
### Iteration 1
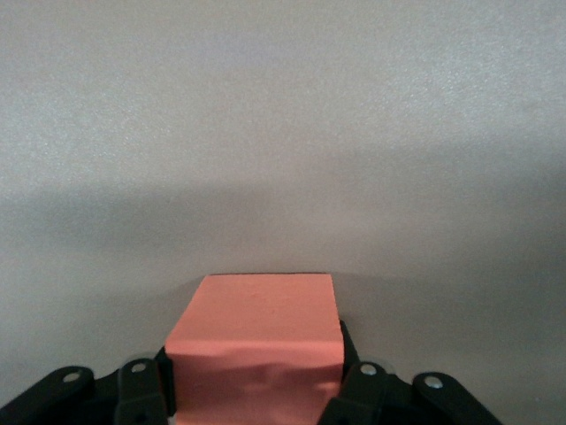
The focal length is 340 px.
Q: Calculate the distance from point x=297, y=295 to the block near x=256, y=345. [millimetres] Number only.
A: 36
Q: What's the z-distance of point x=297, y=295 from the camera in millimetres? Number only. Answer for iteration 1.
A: 144
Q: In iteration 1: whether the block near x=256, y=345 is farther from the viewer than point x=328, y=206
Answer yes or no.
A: No.

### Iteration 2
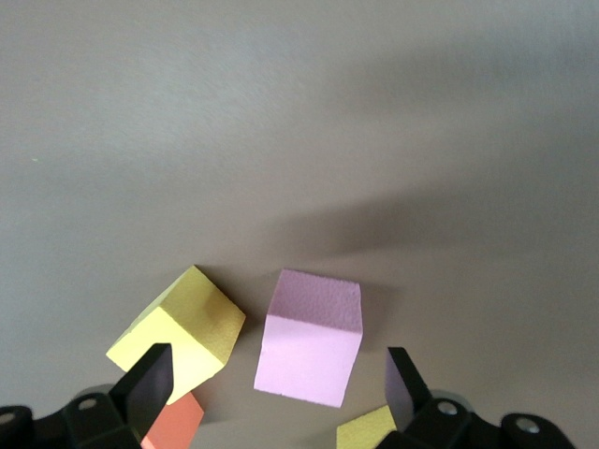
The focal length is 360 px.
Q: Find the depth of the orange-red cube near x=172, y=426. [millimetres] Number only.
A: 295

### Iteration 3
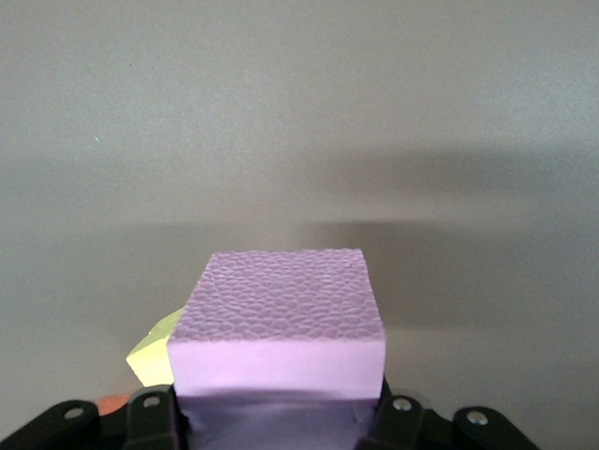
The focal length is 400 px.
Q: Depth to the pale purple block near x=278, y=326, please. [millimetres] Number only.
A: 111
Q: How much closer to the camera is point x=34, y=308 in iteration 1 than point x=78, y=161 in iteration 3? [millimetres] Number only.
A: 107
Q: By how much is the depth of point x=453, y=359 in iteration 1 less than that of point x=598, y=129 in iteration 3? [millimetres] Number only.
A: 79
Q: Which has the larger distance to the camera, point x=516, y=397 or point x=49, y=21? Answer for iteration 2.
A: point x=516, y=397
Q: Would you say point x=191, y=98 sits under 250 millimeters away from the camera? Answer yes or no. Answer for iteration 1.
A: Yes.
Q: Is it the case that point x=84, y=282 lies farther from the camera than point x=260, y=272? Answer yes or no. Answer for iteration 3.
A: Yes.
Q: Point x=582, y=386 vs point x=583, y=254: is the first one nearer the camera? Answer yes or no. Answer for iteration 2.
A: No.
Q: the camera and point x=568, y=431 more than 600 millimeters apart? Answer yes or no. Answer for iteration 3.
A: No.
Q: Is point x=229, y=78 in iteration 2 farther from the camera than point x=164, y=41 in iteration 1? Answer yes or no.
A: Yes.
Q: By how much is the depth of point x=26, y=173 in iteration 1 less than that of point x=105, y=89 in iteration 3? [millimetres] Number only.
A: 109
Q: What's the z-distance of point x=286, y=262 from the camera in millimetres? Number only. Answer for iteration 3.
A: 147
